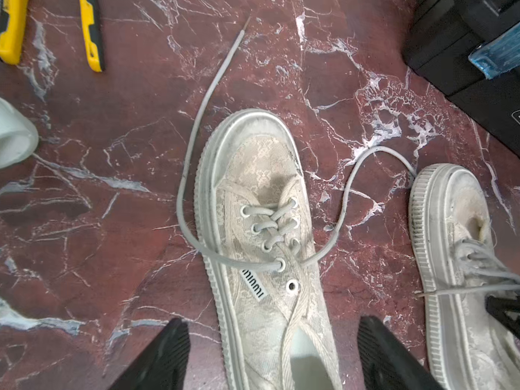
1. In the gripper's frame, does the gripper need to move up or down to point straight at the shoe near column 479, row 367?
down
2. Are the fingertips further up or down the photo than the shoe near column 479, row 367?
up
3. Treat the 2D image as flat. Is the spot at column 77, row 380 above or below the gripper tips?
below
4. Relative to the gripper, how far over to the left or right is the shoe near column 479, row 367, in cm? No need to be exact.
right by 21 centimeters
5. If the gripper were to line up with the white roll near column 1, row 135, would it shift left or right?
left
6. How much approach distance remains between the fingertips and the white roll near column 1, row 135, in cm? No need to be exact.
9 centimeters
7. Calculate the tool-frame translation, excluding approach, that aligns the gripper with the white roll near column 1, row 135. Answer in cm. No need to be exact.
left by 17 centimeters / up by 4 centimeters
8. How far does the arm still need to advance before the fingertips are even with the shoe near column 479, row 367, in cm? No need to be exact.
8 centimeters
